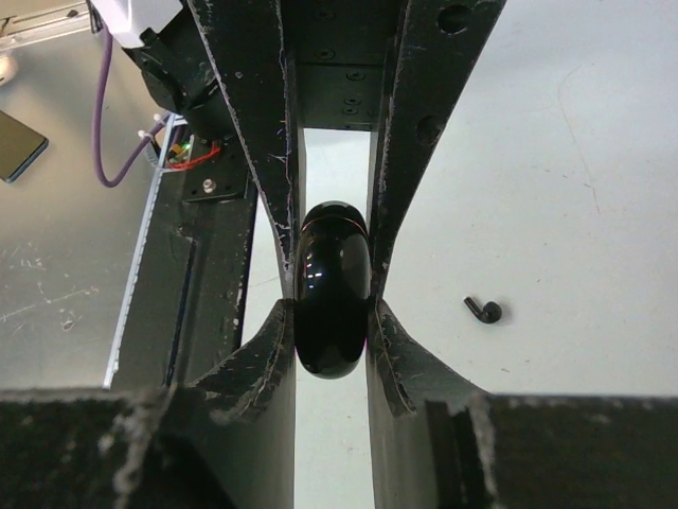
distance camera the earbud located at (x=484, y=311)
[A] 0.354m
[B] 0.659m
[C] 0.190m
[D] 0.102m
[A]
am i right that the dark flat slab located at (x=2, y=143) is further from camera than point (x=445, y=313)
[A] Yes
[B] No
[A]
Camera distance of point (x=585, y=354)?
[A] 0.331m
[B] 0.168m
[A]
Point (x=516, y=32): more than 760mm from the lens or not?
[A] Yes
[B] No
[B]
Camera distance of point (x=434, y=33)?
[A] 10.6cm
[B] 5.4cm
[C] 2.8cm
[A]
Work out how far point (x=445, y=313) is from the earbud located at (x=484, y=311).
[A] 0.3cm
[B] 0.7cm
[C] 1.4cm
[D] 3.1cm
[D]
